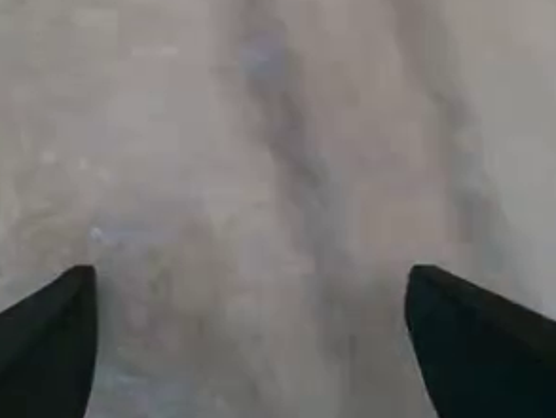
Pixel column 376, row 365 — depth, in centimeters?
around 11.7cm

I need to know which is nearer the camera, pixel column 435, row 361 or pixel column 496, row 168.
pixel column 435, row 361

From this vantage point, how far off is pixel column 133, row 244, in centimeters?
around 11.0cm

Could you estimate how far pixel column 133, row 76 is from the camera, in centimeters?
around 11.4cm

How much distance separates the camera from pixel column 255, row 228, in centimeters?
around 11.5cm

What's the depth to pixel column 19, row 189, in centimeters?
around 10.7cm

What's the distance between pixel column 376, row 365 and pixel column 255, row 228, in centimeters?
around 3.4cm

